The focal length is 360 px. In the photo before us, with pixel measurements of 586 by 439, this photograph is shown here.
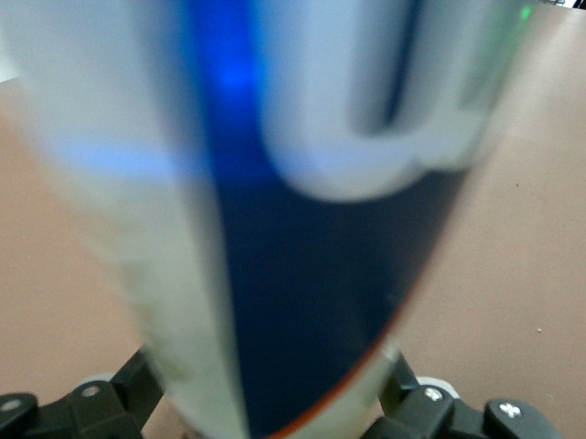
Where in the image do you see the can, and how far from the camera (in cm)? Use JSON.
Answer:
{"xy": [302, 257], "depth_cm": 14.7}

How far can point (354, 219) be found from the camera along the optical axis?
0.596 feet

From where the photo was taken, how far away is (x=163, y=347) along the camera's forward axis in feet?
0.463

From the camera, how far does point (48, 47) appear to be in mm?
154

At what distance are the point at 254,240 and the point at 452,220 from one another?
0.644 feet

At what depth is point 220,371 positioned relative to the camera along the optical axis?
14.0 centimetres

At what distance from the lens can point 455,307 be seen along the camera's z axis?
0.220 metres

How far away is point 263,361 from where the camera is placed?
14.0 centimetres

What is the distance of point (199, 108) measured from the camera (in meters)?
0.149

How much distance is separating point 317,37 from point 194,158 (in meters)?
0.084

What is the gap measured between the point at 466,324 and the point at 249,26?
200 mm

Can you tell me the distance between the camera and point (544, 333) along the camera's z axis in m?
0.210

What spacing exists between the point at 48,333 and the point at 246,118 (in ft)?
0.527

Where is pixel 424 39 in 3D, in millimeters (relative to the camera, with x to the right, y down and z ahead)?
(82, -117, 224)

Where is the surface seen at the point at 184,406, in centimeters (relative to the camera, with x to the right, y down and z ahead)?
(-4.9, 8.1, 15.5)

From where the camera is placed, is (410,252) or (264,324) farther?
(410,252)

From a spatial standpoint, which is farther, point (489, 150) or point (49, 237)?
point (489, 150)

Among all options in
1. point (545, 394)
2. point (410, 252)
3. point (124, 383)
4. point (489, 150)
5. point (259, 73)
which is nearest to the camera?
point (124, 383)
